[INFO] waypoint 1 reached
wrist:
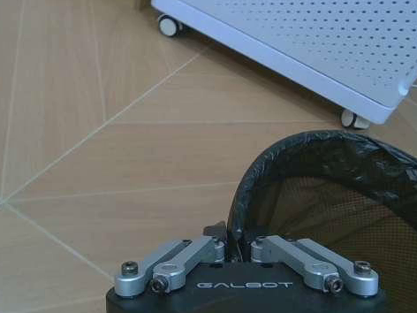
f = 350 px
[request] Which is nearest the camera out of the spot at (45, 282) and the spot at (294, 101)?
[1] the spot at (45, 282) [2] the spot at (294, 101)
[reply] [1]
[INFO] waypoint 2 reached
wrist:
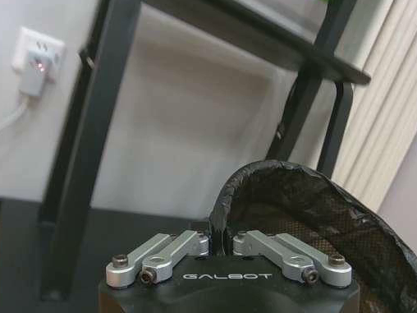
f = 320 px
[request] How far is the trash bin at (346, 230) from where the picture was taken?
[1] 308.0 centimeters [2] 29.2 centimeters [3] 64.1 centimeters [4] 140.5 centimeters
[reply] [2]
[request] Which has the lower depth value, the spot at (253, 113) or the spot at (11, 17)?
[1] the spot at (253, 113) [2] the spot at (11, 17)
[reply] [2]
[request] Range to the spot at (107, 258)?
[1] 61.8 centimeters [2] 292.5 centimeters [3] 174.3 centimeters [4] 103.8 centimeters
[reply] [1]
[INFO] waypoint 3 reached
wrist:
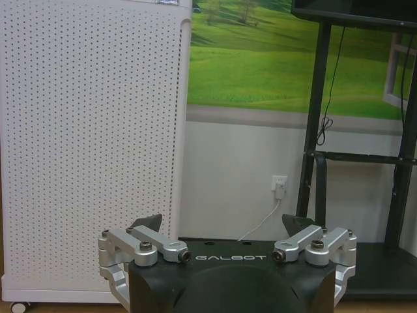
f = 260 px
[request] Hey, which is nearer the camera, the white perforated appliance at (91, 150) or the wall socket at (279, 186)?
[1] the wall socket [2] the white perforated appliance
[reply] [2]
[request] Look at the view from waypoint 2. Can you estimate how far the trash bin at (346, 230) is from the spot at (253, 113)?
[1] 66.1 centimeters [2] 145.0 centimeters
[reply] [1]
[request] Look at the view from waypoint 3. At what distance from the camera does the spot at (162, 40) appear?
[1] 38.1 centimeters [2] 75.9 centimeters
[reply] [2]
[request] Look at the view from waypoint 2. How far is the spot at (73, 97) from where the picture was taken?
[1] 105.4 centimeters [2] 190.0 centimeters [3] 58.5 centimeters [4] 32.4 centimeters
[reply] [3]
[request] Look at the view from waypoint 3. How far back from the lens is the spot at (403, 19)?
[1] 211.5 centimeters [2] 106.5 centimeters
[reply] [2]
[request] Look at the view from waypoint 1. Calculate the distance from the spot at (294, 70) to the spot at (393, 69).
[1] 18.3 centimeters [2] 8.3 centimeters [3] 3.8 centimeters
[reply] [1]
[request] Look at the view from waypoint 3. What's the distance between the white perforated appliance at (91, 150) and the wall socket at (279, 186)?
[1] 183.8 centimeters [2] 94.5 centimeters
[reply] [2]
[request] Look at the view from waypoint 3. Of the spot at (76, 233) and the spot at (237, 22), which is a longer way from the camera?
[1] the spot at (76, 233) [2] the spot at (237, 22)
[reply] [2]
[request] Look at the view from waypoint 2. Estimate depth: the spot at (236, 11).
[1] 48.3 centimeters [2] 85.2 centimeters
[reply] [1]
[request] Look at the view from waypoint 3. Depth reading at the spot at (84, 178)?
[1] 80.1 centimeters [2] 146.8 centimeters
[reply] [1]
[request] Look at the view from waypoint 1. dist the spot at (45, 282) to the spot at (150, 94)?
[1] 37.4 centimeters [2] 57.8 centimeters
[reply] [1]
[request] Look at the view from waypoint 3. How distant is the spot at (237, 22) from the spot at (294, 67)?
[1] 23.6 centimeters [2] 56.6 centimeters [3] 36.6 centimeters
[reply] [3]
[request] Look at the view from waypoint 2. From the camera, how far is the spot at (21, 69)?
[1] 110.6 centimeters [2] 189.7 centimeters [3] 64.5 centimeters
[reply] [3]
